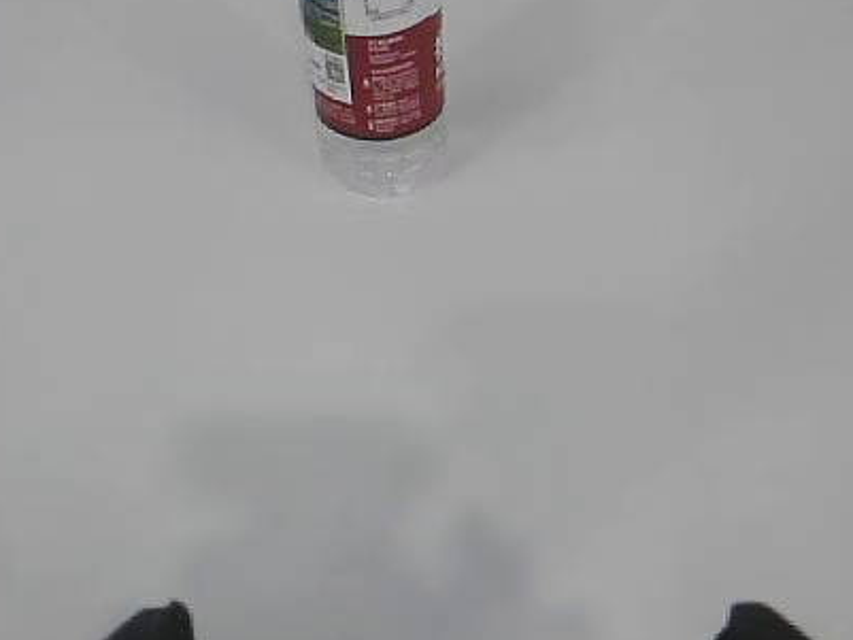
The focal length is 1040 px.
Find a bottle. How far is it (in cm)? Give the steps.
Position in the image: (371, 5)
Opposite edges: (311, 74), (443, 71)
Size in the image = √((443 − 311)² + (74 − 71)²) = 132 px
Physical size ≈ 6.0 cm
Distance from the camera = focal length × physical size ÷ size in the image = 1040 × 6.0 ÷ 132 = 47.3 cm
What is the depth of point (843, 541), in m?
0.384
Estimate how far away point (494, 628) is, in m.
0.368
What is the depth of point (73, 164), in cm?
53.6
